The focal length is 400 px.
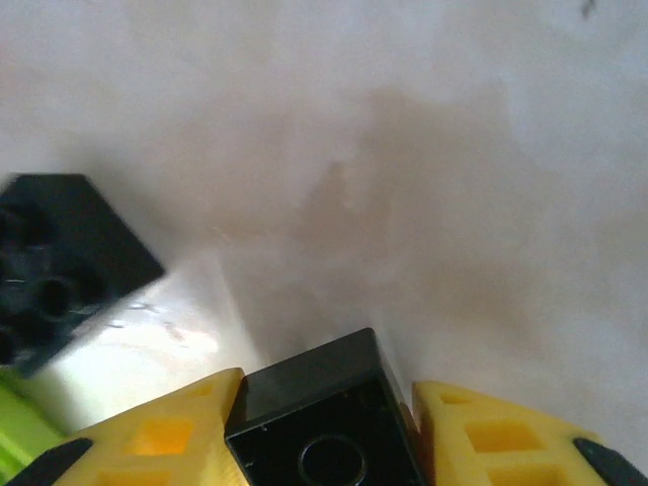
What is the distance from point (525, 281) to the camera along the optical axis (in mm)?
90

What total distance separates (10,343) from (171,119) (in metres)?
0.056

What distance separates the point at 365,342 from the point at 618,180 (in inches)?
2.53

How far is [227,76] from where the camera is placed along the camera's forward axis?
0.283 feet

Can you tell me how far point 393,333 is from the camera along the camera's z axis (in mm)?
94

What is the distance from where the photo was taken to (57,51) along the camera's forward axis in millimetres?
88

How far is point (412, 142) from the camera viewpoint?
0.086 meters

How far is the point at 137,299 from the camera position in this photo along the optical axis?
9.7 cm

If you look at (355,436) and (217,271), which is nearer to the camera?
(355,436)

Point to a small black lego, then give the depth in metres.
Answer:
[324,415], 0.072 metres

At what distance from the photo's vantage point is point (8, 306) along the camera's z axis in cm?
7.6

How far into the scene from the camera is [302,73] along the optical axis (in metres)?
0.085

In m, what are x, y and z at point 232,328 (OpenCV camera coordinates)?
(-0.022, 0.020, 0.097)

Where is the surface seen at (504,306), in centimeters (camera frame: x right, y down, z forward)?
(4.1, 1.4, 9.1)

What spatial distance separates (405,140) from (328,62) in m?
0.023

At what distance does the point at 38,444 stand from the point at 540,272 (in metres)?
0.125
